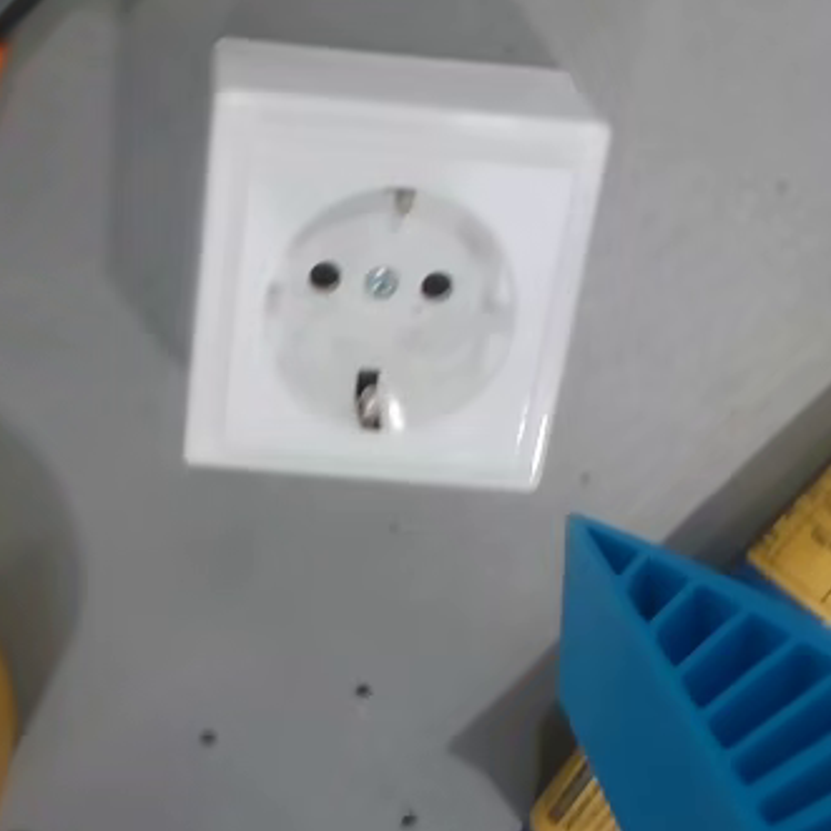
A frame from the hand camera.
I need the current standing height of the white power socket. roughly 5.1 cm
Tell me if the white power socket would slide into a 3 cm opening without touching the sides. nope
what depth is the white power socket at roughly 25.4 cm
